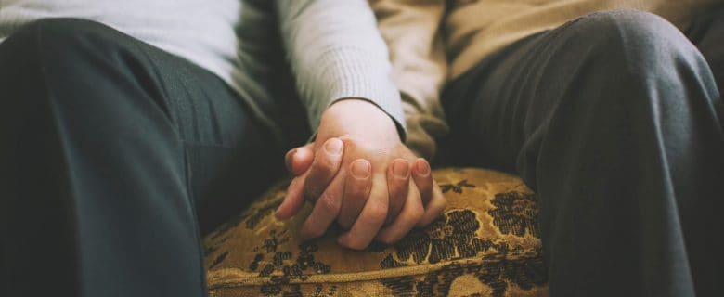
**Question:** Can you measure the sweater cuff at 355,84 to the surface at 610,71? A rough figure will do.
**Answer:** ~254 millimeters

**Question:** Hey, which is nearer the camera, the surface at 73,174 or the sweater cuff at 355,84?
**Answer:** Should be the surface at 73,174.

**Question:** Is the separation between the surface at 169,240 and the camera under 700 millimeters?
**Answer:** yes

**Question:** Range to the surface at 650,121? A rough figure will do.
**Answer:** The depth is 417 millimeters.

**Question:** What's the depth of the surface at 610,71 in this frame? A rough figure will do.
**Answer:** About 435 millimeters.

